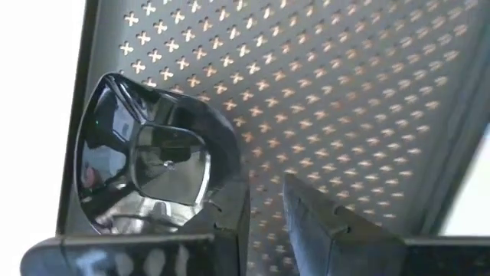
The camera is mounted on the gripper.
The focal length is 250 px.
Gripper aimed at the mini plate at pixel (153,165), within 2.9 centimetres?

No.

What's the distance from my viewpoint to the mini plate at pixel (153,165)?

Somewhere near 15.1 centimetres.

